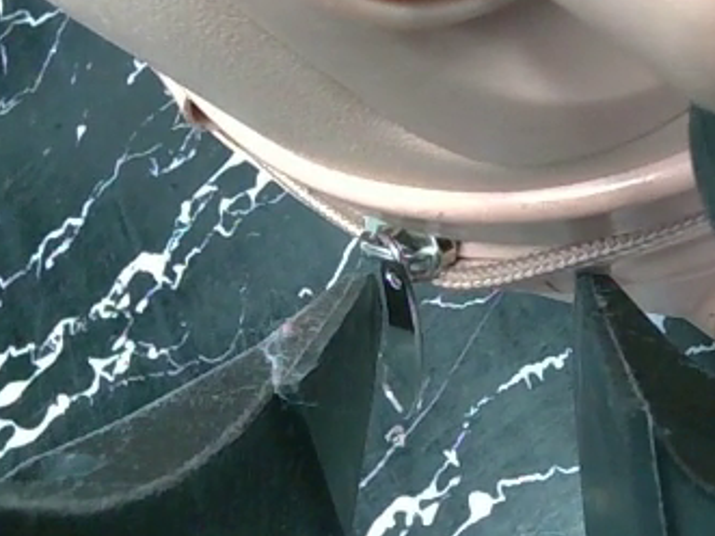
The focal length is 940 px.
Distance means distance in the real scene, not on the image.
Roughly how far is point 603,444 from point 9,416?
11.82 inches

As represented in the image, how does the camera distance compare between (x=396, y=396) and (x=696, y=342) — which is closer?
(x=696, y=342)

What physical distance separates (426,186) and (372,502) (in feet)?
0.58

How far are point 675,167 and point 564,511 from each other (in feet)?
0.50

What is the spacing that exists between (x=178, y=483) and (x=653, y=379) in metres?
0.05

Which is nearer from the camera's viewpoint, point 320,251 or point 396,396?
point 396,396

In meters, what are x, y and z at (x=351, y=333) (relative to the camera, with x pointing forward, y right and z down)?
(0.126, 0.000, 0.008)

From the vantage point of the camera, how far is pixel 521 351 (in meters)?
0.26

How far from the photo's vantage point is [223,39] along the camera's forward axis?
0.287 ft

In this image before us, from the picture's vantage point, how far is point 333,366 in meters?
0.12

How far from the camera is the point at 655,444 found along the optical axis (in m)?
0.08

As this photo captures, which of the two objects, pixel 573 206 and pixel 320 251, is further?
pixel 320 251

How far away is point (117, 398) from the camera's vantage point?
333 mm

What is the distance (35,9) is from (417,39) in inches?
14.77

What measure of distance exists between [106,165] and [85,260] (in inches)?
1.42

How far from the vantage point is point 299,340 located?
4.57 inches

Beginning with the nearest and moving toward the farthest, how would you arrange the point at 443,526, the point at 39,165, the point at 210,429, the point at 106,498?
1. the point at 106,498
2. the point at 210,429
3. the point at 443,526
4. the point at 39,165

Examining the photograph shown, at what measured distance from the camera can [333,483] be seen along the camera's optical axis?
11.6 cm

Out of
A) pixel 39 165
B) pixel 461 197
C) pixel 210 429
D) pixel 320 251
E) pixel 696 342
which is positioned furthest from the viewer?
pixel 39 165

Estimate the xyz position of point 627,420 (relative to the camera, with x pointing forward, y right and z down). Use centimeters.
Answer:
(8.5, 2.5, 1.4)

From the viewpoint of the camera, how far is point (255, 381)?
3.99 inches

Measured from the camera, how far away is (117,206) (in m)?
0.36

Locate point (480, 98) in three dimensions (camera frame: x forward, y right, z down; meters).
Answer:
(0.087, 0.012, -0.016)
